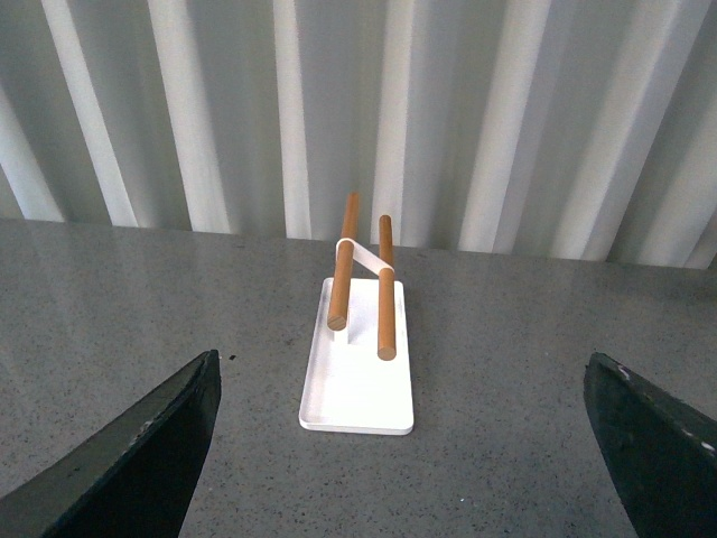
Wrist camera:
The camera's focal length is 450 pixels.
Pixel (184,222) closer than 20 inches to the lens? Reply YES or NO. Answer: NO
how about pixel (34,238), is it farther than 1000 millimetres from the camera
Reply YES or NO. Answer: NO
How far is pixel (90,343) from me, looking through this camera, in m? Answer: It's roughly 0.492 metres from the lens.
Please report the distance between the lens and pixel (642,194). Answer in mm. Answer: 682 millimetres or so.
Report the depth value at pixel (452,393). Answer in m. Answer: Its depth is about 0.454 metres.
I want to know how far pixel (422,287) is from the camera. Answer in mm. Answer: Roughly 627 millimetres.
